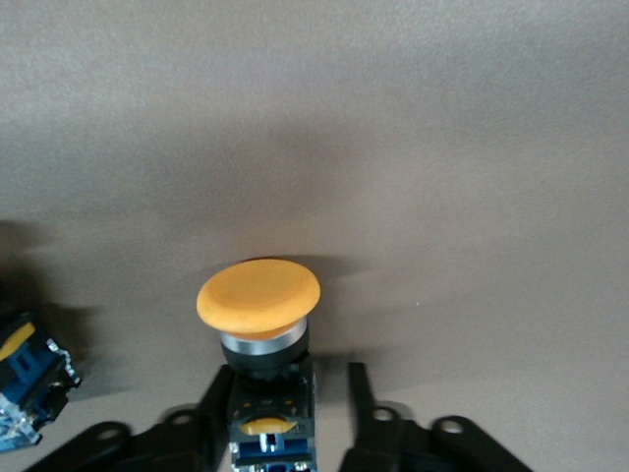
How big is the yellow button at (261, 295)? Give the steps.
True span ≈ 3.8 cm
Endpoints: (198, 308), (318, 284)
Apparent span = √((318 − 198)² + (308 − 284)²) = 122 px
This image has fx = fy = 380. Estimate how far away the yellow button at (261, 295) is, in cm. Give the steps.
Distance from the camera = focal length × true span ÷ apparent span = 380 × 3.8 ÷ 122 = 11.8 cm
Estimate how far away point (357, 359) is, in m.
0.156
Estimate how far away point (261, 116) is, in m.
0.119
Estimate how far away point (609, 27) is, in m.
0.112
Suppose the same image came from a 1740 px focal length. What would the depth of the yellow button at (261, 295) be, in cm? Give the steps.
Distance from the camera = focal length × true span ÷ apparent span = 1740 × 3.8 ÷ 122 = 54.2 cm
